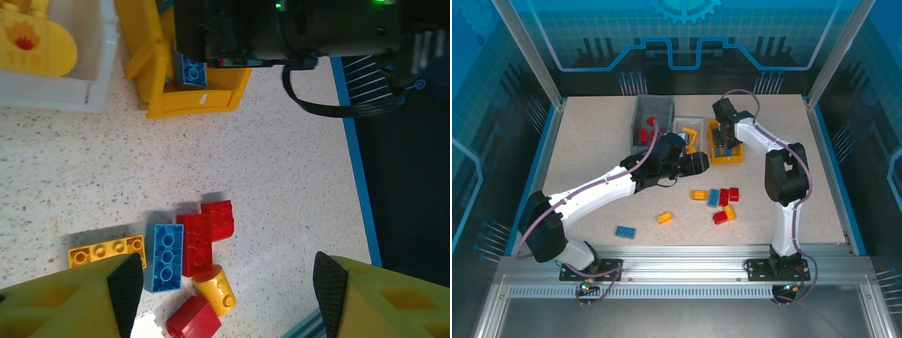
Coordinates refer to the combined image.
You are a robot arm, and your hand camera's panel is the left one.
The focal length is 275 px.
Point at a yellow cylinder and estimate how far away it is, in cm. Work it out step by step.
Position in the image: (217, 289)
Endpoints: (204, 297), (229, 285)
Size in pixels = √((229 − 204)² + (297 − 285)²) = 28 px
Real size ≈ 3.0 cm
Distance from the camera = focal length × real size ÷ size in pixels = 275 × 3.0 ÷ 28 = 29.5 cm
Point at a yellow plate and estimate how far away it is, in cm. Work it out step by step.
Position in the image: (105, 251)
Endpoints: (68, 251), (145, 251)
Size in pixels = 145 − 68 = 77 px
Real size ≈ 6.4 cm
Distance from the camera = focal length × real size ÷ size in pixels = 275 × 6.4 ÷ 77 = 22.9 cm
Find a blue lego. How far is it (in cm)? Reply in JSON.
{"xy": [167, 257], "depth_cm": 27.3}
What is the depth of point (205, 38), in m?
0.20
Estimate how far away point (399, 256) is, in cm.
58.0
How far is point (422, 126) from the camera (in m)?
0.53
